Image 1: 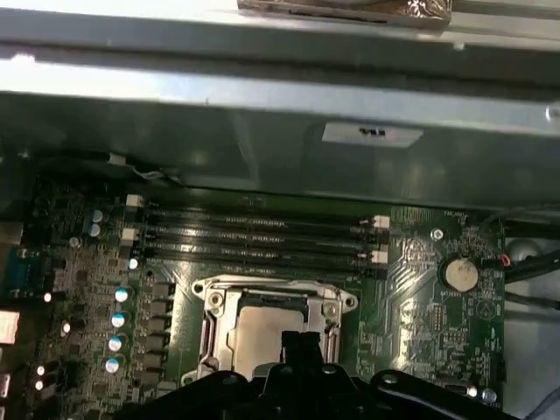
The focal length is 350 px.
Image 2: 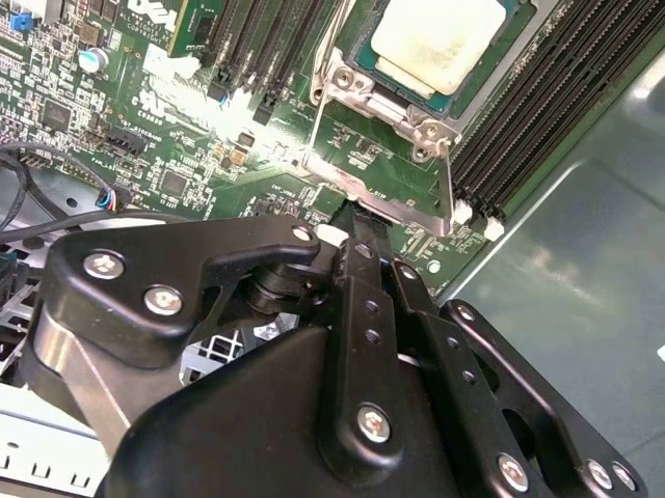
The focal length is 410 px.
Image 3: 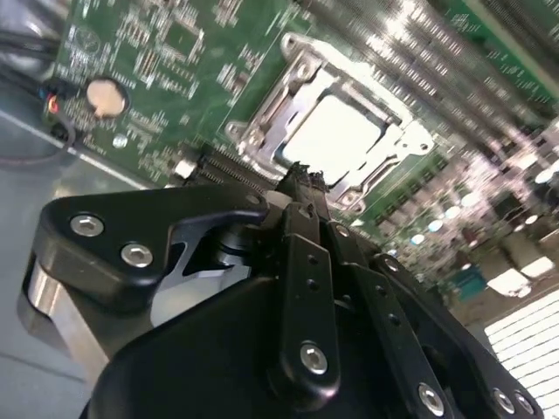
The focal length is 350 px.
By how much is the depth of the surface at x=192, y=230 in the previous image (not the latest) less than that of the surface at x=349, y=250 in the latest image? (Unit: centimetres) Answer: 2.2 cm
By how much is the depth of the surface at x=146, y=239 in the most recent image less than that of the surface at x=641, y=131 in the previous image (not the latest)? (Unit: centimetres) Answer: 9.5 cm
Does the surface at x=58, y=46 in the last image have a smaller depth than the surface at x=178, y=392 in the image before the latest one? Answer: no
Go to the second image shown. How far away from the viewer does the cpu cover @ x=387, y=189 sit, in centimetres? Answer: 21.0 cm
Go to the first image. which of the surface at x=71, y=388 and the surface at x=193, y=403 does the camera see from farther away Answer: the surface at x=71, y=388
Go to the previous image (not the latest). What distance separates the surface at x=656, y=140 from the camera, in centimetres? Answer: 16.2 cm
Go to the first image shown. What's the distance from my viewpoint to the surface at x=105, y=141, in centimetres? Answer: 15.5 cm
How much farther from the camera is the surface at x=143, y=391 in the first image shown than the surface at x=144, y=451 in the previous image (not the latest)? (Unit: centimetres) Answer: 15.8 cm
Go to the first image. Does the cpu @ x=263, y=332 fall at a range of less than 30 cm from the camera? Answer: yes
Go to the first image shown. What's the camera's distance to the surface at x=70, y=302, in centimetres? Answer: 21.5 cm
